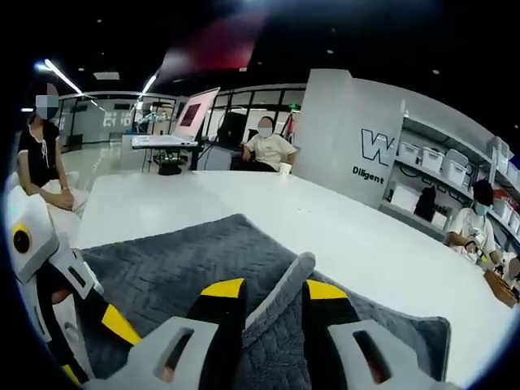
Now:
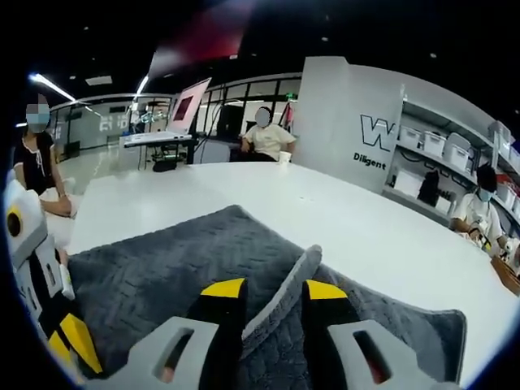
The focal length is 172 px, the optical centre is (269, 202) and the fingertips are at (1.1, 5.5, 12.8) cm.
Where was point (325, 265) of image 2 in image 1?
[318, 272]
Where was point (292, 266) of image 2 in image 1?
[286, 269]
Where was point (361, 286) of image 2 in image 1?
[351, 291]
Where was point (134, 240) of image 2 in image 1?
[145, 240]
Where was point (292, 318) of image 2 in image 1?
[288, 315]
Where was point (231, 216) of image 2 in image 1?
[236, 224]
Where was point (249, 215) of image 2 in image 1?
[252, 224]
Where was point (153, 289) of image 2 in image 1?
[166, 286]
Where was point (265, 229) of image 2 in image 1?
[265, 237]
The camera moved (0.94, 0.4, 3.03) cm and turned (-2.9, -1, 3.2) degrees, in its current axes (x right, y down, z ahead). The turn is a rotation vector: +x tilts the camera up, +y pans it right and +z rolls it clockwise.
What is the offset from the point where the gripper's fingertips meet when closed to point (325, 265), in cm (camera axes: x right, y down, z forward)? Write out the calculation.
Match in image 1: (318, 272)
Lens distortion: small
Without the rotation = (318, 272) rotated by (2.9, 1, -3.2) degrees = (324, 260)
Parallax in y = 260 - 265 = -5 px, too small to triangulate
Depth by eye ≈ 23.8 cm
Right of the camera ≈ 8.3 cm
Down from the camera ≈ 9.5 cm
From the fingertips = (right, down, depth) - fingertips = (8.3, 9.5, 23.8) - (1.1, 5.5, 12.8) = (7.2, 4.0, 11.0) cm
Between the fingers? no
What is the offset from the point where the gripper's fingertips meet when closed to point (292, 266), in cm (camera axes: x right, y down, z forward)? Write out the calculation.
Match in image 1: (286, 269)
Lens distortion: small
Without the rotation = (286, 269) rotated by (2.9, 1, -3.2) degrees = (292, 258)
Parallax in y = 258 - 266 = -8 px, too small to triangulate
Depth by eye ≈ 21.8 cm
Right of the camera ≈ 3.0 cm
Down from the camera ≈ 8.5 cm
From the fingertips = (right, down, depth) - fingertips = (3.0, 8.5, 21.8) - (1.1, 5.5, 12.8) = (1.9, 3.0, 9.0) cm
Between the fingers? no
